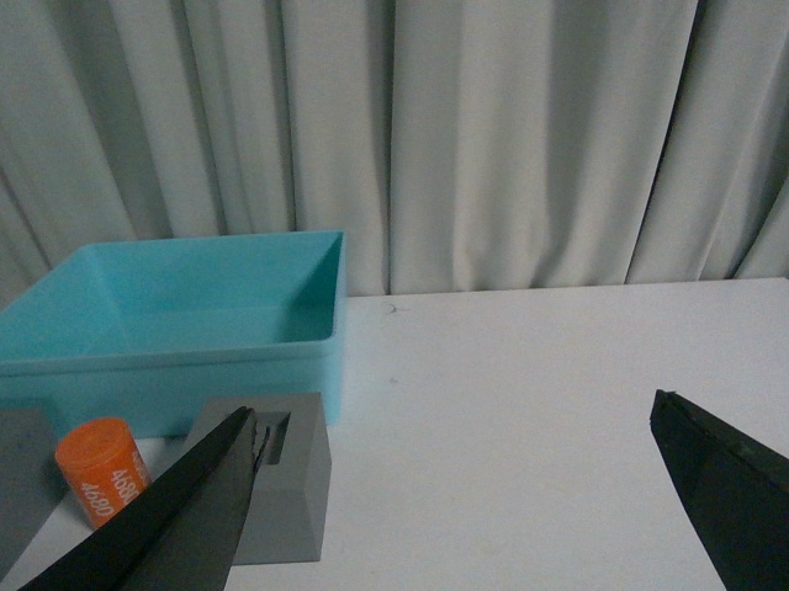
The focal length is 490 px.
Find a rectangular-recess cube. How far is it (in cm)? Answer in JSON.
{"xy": [277, 494], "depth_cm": 30.4}
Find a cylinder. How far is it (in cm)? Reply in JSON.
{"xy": [102, 470], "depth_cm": 33.1}
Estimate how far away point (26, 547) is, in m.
0.364
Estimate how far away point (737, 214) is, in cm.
61.7
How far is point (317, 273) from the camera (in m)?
0.623
